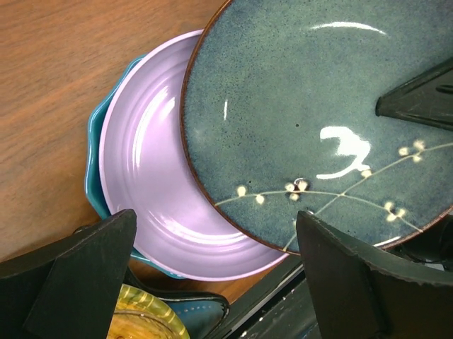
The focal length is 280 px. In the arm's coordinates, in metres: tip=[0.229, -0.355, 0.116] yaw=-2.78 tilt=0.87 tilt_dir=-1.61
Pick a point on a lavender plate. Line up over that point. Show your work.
Lavender plate: pixel (159, 205)
Going straight down, the gripper lands at: (175, 195)
Offset right in the picture ≈ -0.013 m
Offset up in the picture ≈ -0.007 m
Picture right, in the arm's axes = (cos(yaw), sin(yaw)) = (cos(-2.78), sin(-2.78)) = (-0.935, -0.354)
Picture up, in the arm's axes = (-sin(yaw), cos(yaw)) = (0.354, -0.935)
Move = offset right × picture right + offset up × picture up = -0.013 × (-0.935, -0.354) + (-0.007) × (0.354, -0.935) = (0.010, 0.011) m
Target = tip + move = (0.229, -0.355) + (0.010, 0.011) = (0.239, -0.344) m
Distance to move = √(0.010² + 0.011²) = 0.015 m
Lined up already (within 0.02 m)? 0.015 < 0.02, so yes
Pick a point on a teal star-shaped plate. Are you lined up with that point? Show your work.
Teal star-shaped plate: pixel (94, 141)
Going straight down, the gripper lands at: (175, 195)
Offset right in the picture ≈ -0.059 m
Offset up in the picture ≈ 0.043 m
Picture right, in the arm's axes = (cos(yaw), sin(yaw)) = (cos(-2.78), sin(-2.78)) = (-0.935, -0.354)
Picture up, in the arm's axes = (-sin(yaw), cos(yaw)) = (0.354, -0.935)
Move = offset right × picture right + offset up × picture up = -0.059 × (-0.935, -0.354) + 0.043 × (0.354, -0.935) = (0.070, -0.019) m
Target = tip + move = (0.229, -0.355) + (0.070, -0.019) = (0.299, -0.374) m
Distance to move = √(0.070² + (-0.019)²) = 0.073 m
Lined up (within 0.02 m)? 0.073 ≥ 0.02, so no
